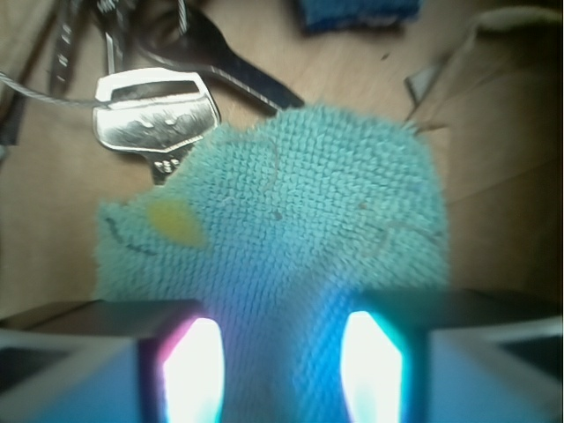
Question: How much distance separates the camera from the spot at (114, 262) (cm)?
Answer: roughly 6.7 centimeters

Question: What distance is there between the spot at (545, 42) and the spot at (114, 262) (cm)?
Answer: roughly 13.1 centimeters

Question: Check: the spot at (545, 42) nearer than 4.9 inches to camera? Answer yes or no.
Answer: yes

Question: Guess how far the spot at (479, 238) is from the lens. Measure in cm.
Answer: roughly 8.0 centimeters

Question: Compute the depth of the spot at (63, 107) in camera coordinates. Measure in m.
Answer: roughly 0.073 meters

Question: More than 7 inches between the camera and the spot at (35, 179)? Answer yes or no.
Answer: no

